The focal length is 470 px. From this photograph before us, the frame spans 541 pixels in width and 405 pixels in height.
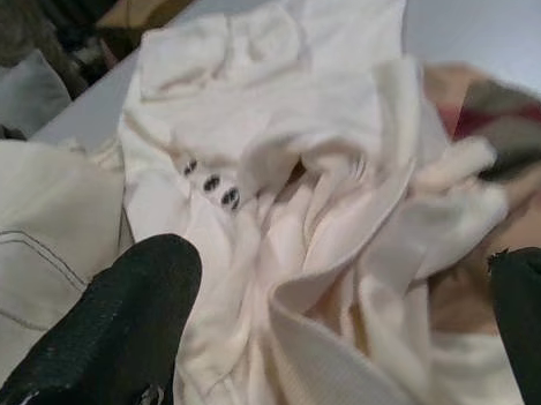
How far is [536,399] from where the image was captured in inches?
3.05

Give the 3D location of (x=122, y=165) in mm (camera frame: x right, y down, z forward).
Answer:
(-96, -24, 317)

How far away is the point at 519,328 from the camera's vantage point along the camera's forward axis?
8.4 centimetres

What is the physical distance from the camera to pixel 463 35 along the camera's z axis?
1.000ft

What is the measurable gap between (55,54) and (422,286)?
3.678 ft

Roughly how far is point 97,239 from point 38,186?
0.160 feet

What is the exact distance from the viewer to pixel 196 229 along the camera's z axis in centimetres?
20.2

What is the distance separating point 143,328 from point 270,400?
0.059m

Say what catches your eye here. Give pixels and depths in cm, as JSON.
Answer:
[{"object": "cream cloth", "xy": [321, 249], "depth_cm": 14.2}]

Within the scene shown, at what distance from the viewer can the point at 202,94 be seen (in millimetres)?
336

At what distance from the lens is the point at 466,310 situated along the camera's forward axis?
0.146 m

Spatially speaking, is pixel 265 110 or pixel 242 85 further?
pixel 242 85

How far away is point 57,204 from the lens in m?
0.220

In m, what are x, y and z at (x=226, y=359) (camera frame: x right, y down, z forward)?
(-0.011, 0.041, 0.123)

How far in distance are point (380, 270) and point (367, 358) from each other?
0.026 metres

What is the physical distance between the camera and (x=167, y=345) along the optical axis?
0.082 meters

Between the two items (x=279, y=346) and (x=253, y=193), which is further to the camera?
(x=253, y=193)

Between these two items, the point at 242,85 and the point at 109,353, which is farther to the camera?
the point at 242,85
